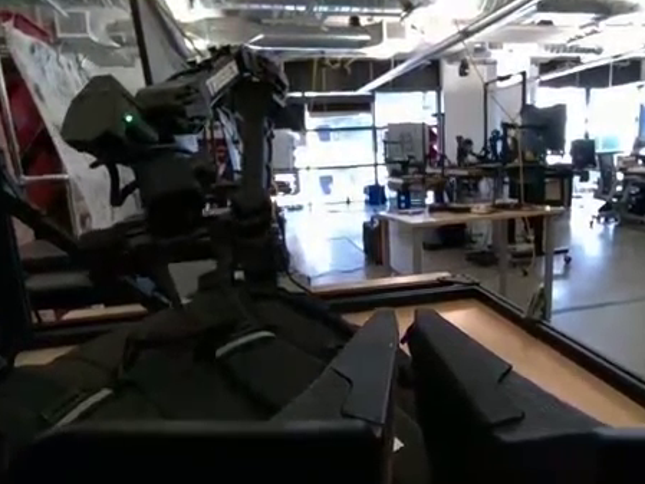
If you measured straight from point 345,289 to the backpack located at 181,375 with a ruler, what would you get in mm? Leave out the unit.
489
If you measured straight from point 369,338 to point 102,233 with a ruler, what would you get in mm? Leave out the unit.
467
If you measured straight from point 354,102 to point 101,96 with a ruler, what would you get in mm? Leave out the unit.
4982
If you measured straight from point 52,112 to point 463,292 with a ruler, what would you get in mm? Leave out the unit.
1716
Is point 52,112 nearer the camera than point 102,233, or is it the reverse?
point 102,233
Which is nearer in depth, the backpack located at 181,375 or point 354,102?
backpack located at 181,375
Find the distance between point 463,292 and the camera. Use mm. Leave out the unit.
832
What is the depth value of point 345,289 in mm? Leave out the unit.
859
